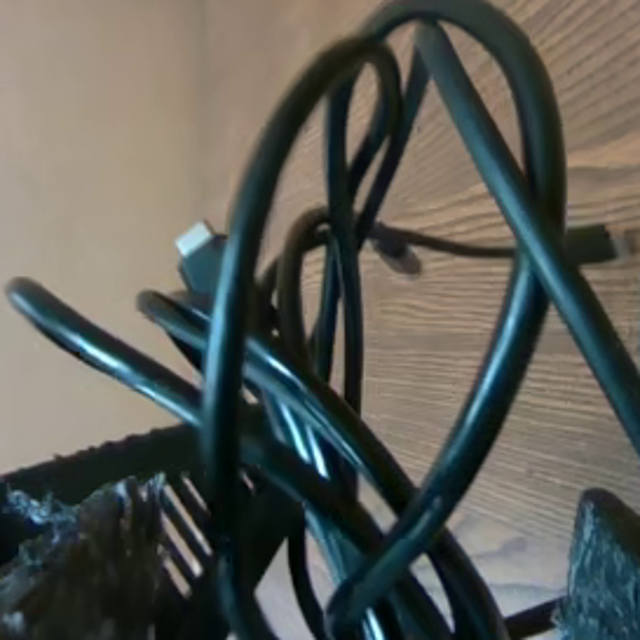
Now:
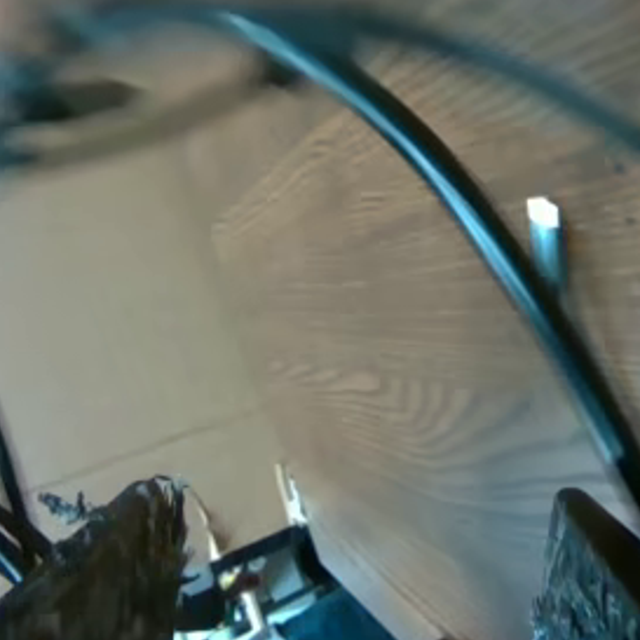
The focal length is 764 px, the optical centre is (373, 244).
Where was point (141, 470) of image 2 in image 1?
hidden
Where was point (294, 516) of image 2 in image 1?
hidden
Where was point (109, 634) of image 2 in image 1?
on the gripper
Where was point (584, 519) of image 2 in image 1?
on the gripper
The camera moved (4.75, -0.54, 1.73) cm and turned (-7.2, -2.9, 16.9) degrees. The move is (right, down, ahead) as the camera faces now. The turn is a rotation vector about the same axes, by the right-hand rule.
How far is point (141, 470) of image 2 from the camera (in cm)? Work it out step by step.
In image 1: hidden, so can't triangulate
Estimated depth ~ 88.5 cm
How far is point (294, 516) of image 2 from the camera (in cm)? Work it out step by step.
In image 1: hidden, so can't triangulate
Estimated depth ~ 93.7 cm
